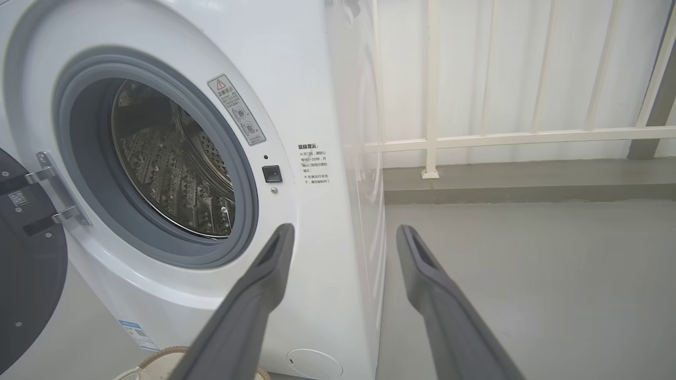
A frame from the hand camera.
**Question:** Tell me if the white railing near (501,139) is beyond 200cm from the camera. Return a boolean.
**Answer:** false

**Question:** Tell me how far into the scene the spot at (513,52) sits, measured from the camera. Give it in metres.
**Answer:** I'd estimate 0.957m.

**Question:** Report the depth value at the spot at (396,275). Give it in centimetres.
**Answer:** 79.1cm or so.

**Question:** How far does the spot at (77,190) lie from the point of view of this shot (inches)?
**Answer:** Roughly 16.7in.

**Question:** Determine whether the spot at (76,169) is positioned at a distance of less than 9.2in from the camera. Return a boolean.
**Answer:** false

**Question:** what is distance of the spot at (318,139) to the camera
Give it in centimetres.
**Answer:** Depth: 27.2cm.

